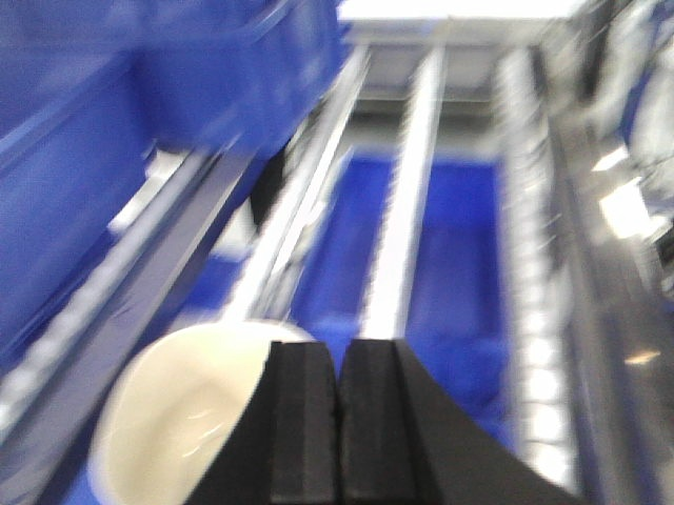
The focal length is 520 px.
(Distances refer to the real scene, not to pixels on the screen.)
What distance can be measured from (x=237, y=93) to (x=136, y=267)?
248 millimetres

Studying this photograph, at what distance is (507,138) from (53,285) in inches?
24.12

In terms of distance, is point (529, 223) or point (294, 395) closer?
point (294, 395)

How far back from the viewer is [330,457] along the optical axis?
0.076 meters

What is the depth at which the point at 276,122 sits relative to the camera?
0.694m

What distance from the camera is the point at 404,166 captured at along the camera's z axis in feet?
2.367

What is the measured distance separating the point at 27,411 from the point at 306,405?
455 millimetres

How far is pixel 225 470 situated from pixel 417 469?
0.090ft

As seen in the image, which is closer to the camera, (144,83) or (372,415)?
(372,415)

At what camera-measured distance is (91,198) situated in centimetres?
59.5

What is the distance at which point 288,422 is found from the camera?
0.083 meters

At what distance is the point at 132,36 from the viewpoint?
652mm

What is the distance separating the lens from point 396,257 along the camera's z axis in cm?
56.1

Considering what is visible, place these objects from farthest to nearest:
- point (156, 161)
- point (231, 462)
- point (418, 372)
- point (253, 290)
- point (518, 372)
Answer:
point (156, 161) → point (253, 290) → point (518, 372) → point (418, 372) → point (231, 462)

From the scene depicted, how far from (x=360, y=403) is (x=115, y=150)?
0.611m

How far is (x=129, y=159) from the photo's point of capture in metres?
0.654

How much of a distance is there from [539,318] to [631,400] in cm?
10.7

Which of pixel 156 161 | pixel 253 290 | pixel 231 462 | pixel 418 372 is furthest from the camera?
pixel 156 161

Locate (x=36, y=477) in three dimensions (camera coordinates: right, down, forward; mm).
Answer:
(-219, 178, 380)

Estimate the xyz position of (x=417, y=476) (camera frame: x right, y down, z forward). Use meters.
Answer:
(0.012, 0.035, 0.075)

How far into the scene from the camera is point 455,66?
102.4cm

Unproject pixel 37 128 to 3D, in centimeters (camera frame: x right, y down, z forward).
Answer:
(-29.2, -10.3, 51.1)
